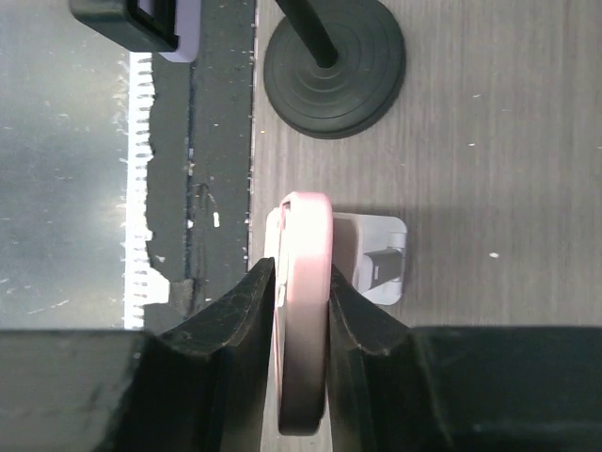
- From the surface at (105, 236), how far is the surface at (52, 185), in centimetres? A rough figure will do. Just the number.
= 9
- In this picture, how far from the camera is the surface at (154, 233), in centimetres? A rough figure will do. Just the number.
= 34
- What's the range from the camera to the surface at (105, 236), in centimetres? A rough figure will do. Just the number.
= 36
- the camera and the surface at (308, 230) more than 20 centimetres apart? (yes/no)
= No
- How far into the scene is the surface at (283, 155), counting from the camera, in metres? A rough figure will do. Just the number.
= 0.30
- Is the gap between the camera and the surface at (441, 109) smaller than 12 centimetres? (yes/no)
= No
